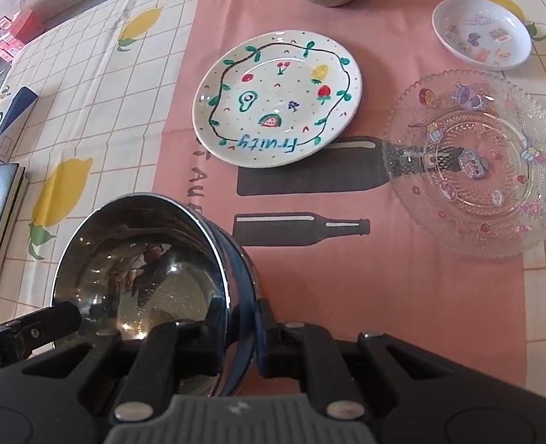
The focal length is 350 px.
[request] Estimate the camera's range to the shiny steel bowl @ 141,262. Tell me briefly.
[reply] The estimated depth of the shiny steel bowl @ 141,262 from the camera is 16.1 cm.
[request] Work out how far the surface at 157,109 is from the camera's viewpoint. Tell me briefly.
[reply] The distance between the lens and the surface at 157,109 is 33.5 cm.
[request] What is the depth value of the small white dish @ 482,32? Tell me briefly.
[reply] The small white dish @ 482,32 lies at roughly 25.8 cm from the camera.
